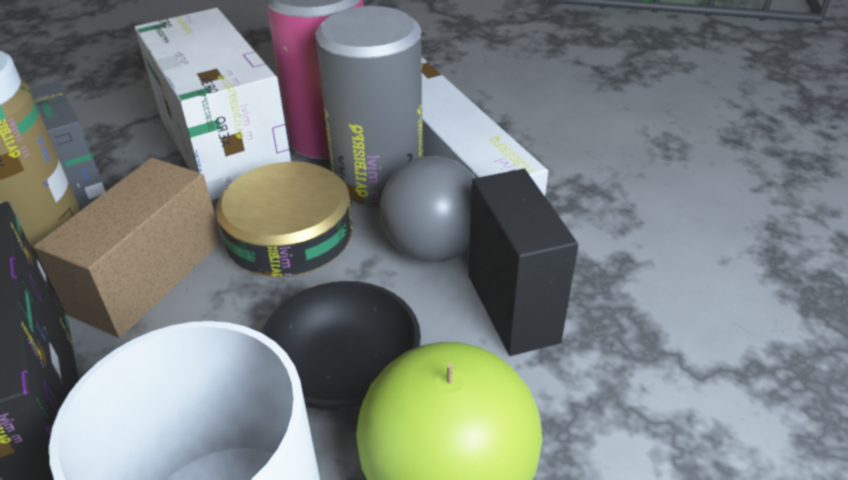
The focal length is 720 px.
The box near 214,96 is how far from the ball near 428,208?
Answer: My estimate is 166 mm.
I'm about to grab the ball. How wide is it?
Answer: roughly 56 mm
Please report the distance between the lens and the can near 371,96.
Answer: The can near 371,96 sits about 448 mm away.
